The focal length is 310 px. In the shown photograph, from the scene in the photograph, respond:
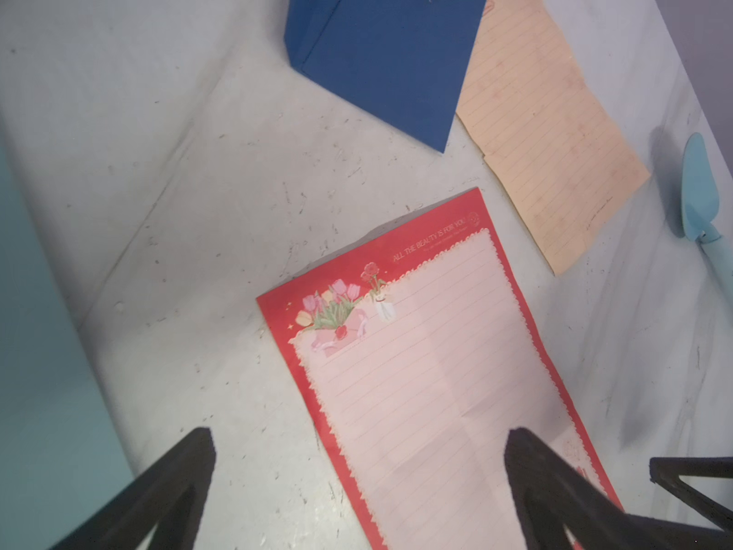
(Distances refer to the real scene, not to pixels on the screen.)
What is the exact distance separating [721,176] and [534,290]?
0.980 feet

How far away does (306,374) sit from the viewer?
177 mm

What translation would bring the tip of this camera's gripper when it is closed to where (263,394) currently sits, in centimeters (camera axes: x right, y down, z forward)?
(-5.6, 1.2, 7.3)

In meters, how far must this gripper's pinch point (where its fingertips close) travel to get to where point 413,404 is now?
0.110

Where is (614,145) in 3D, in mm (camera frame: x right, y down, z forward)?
(220, -108, 276)

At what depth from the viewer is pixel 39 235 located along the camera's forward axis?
14.1 centimetres

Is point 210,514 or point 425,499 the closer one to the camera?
point 210,514

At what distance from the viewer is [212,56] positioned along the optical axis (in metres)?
0.172

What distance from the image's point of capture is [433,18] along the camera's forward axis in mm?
221

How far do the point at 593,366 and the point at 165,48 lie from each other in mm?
356

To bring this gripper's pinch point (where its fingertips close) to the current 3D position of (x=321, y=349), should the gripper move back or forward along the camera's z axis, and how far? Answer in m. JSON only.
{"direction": "forward", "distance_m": 0.085}

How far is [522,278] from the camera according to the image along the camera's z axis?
235mm

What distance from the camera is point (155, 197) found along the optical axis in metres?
0.158

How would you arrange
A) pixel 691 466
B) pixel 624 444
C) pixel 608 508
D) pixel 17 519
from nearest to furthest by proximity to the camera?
pixel 608 508
pixel 17 519
pixel 691 466
pixel 624 444

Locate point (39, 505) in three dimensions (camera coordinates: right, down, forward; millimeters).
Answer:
(-142, 93, 133)

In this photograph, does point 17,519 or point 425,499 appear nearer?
point 17,519

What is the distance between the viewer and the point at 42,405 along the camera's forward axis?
13.4 centimetres

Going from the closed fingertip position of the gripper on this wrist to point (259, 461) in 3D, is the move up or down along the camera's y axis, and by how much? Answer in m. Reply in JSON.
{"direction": "down", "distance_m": 0.044}

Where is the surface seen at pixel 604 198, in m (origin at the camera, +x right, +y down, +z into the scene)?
(0.207, -0.062, 0.270)

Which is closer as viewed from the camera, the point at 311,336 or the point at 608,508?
the point at 608,508

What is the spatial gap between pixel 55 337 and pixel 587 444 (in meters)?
0.344

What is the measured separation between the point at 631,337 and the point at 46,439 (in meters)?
0.394

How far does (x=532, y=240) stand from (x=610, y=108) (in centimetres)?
15.9

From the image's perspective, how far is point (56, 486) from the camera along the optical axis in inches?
5.30

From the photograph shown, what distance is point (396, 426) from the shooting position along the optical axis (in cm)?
19.3

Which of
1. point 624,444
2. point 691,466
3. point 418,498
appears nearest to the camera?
point 418,498

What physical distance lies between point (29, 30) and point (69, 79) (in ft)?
0.084
